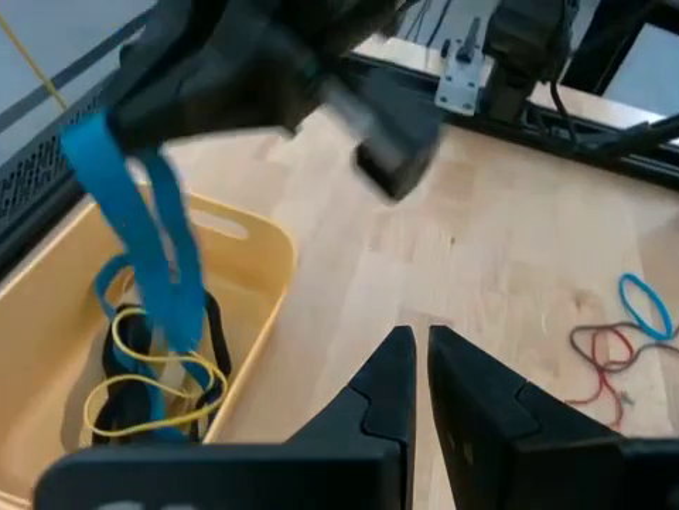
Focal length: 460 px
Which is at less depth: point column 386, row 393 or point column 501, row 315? Point column 386, row 393
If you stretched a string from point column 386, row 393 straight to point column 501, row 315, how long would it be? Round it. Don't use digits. Thirty-five centimetres
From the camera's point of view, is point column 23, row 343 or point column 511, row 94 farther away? Point column 511, row 94
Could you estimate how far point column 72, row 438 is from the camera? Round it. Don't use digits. Twenty-nine centimetres
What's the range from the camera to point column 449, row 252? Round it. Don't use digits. Forty-three centimetres
